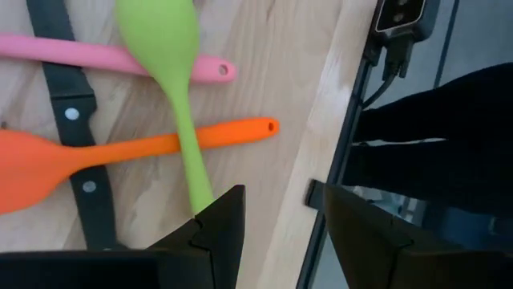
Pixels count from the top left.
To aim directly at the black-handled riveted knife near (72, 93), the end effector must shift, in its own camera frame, up.
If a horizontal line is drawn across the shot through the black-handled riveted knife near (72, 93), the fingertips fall below it.
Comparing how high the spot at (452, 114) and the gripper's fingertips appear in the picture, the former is higher.
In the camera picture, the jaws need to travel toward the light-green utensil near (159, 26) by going up.
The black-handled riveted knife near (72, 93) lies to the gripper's left.
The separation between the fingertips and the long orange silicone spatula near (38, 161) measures 0.113m.
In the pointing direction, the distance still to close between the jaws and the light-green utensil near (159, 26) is 0.049m.
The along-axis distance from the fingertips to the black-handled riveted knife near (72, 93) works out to 0.038m.
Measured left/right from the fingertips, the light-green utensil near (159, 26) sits 0.062m left.
